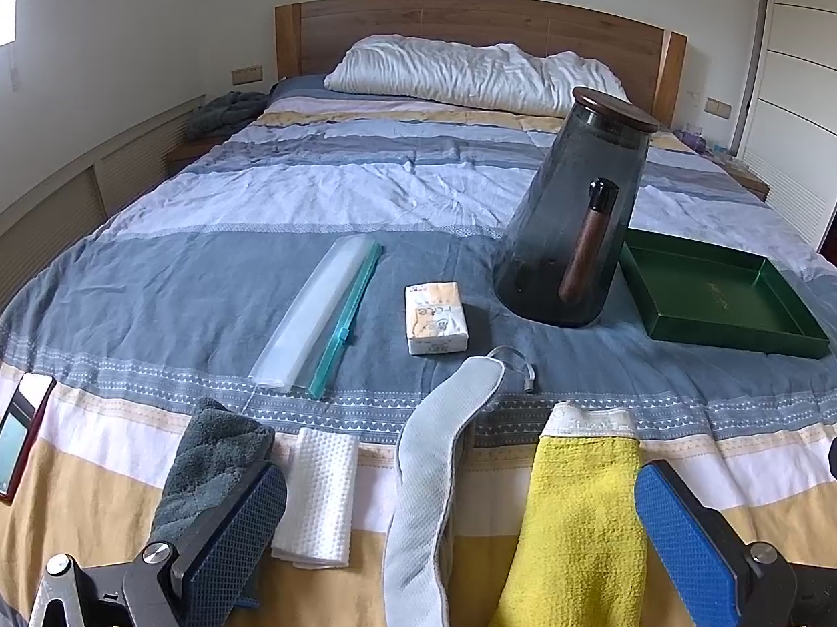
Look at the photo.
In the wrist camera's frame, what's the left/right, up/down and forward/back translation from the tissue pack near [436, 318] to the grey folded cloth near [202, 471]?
6.0 inches to the left / 4.3 inches down / 5.7 inches back.
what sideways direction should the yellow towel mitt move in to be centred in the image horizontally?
Left.
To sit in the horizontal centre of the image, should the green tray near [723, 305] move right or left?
Left.
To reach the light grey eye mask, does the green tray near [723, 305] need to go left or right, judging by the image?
Left.
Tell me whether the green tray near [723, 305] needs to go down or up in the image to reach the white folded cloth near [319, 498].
Down.
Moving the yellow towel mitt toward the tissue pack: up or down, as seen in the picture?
Up.
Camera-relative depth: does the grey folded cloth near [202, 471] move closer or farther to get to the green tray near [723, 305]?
Farther.
